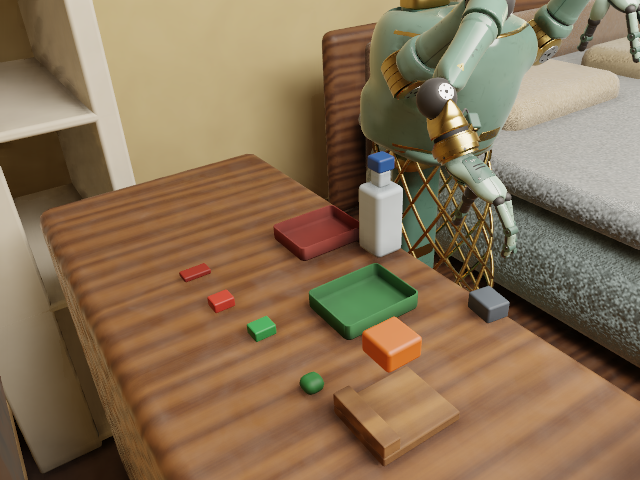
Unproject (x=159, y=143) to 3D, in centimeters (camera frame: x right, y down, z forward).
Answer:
(-65.2, -39.2, 229.6)

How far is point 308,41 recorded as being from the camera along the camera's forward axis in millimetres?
2481

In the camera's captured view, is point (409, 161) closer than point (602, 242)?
Yes

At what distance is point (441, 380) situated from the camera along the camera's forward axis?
75.3cm

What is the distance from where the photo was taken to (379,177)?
0.951m

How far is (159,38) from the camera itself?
2.128 meters

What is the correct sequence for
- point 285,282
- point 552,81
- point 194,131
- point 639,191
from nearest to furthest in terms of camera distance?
point 285,282 → point 639,191 → point 552,81 → point 194,131

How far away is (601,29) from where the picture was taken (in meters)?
2.769

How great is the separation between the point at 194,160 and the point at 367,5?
1.058 meters

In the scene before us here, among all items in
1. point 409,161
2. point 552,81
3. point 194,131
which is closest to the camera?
point 409,161

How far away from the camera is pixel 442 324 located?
85.1cm

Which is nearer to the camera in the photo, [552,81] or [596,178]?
[596,178]

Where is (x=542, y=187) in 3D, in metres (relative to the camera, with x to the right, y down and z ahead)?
(0.602, -0.142, 1.529)

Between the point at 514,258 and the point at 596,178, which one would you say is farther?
the point at 514,258

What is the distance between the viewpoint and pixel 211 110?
93.01 inches

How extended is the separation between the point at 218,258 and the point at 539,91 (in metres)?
1.374

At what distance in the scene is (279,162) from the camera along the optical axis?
265.9cm

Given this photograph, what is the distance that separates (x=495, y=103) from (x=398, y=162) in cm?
26.5

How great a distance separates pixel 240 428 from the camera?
700 mm

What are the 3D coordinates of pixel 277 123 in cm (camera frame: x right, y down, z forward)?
(-19.3, -52.8, 256.6)

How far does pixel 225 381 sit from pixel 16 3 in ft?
5.478

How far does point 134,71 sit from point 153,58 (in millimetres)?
88

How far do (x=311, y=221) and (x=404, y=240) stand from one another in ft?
1.407
